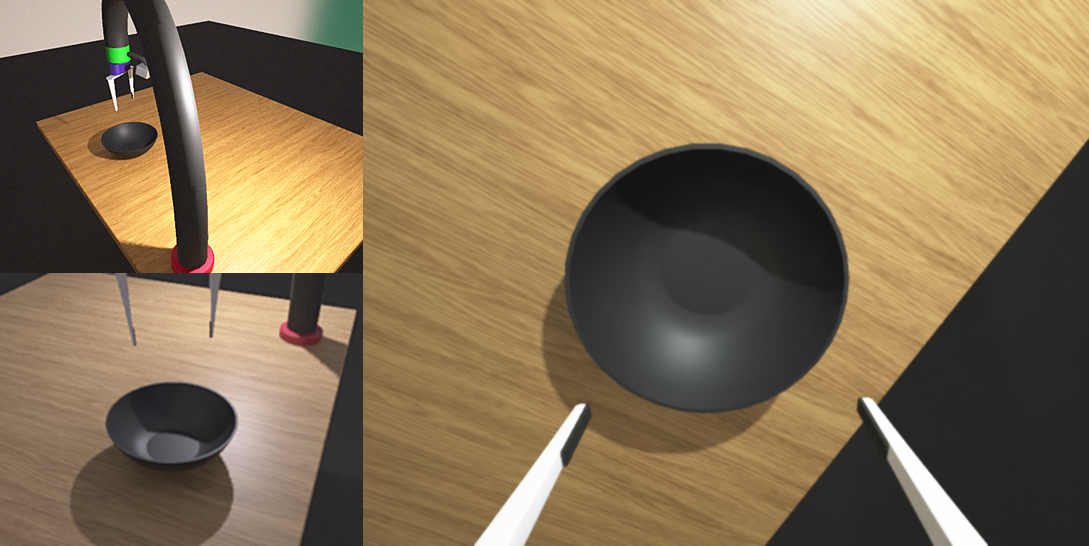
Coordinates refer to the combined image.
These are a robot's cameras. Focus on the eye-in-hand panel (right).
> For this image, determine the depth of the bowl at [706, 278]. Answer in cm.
27.9 centimeters
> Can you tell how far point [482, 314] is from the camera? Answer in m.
0.282 meters
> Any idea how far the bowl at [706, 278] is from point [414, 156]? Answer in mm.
220 millimeters
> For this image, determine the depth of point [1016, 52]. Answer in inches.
9.8 inches
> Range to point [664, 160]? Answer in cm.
20.9 centimeters
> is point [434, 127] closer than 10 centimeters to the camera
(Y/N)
N
